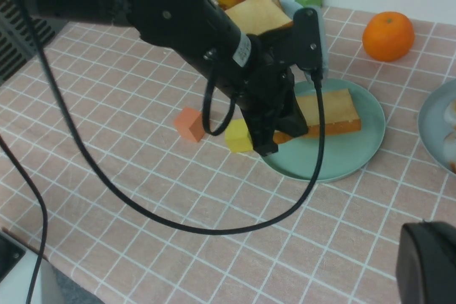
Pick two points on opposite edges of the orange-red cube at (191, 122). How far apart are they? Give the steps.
Physical span ~ 4.8 cm
Endpoints: (184, 138), (197, 110)
Span in pixels = sqrt((197 - 184)**2 + (138 - 110)**2) = 31 px
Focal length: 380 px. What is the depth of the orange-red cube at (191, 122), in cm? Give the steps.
Distance = focal length * physical span / span in pixels = 380 * 4.8 / 31 = 58.8 cm
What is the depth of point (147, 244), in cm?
51.3
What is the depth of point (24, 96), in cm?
76.0
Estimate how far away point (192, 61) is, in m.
0.341
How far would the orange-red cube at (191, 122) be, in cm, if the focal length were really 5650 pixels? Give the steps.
Distance = focal length * physical span / span in pixels = 5650 * 4.8 / 31 = 874.8 cm
